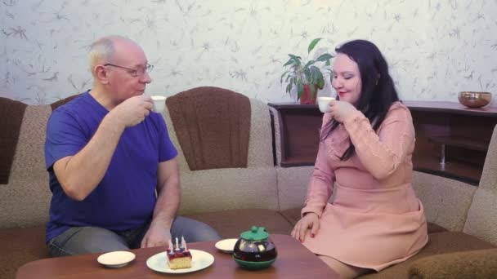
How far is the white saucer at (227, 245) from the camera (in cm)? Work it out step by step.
Endpoints: (214, 245), (235, 245)
Real size ~ 6.2 cm
Apparent size = 235 - 214 = 21 px
Focal length ~ 480 px
Distance = focal length * real size / apparent size = 480 * 6.2 / 21 = 141.7 cm
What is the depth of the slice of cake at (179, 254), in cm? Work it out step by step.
Endpoints: (181, 235), (181, 269)
Real size ~ 8.9 cm
Apparent size = 269 - 235 = 34 px
Distance = focal length * real size / apparent size = 480 * 8.9 / 34 = 125.6 cm
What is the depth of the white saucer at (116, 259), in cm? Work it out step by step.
Endpoints: (96, 259), (134, 259)
Real size ~ 10.5 cm
Apparent size = 134 - 96 = 38 px
Distance = focal length * real size / apparent size = 480 * 10.5 / 38 = 132.6 cm
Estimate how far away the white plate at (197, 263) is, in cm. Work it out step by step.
Endpoints: (146, 265), (214, 258)
Real size ~ 18.9 cm
Apparent size = sqrt((214 - 146)**2 + (265 - 258)**2) = 68 px
Distance = focal length * real size / apparent size = 480 * 18.9 / 68 = 133.4 cm
